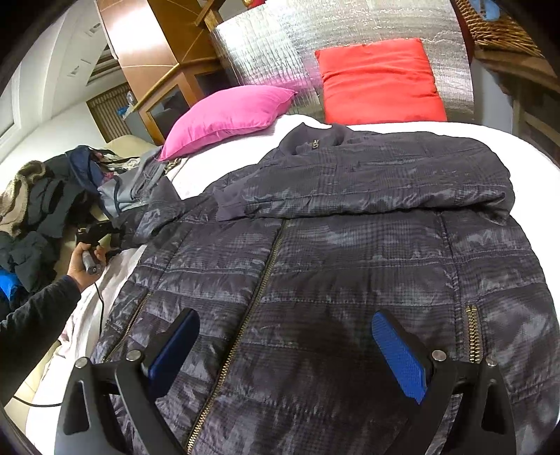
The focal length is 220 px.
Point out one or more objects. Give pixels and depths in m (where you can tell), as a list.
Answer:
- wooden cabinet [164, 70]
- bed [216, 168]: 0.532 m

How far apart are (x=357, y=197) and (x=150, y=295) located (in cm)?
27.5

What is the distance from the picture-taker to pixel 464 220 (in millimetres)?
143

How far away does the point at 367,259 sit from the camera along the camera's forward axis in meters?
0.163

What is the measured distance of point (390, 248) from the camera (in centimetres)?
16.1

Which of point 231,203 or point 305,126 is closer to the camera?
point 231,203

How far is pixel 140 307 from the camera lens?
0.741 feet

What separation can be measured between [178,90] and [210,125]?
1.547 feet

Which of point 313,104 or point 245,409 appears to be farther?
point 313,104

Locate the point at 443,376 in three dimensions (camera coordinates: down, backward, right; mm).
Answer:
(46, -47, 55)

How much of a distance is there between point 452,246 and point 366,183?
10.8cm

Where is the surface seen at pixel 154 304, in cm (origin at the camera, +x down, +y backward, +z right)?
(7.4, -21.9, -15.9)

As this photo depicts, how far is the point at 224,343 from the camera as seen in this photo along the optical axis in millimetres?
152

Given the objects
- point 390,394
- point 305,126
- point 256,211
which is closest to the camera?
point 390,394

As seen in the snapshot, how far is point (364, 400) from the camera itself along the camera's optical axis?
90mm

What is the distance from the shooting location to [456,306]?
4.04 inches

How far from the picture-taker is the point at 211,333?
16.4 centimetres

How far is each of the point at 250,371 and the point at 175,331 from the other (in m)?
0.071
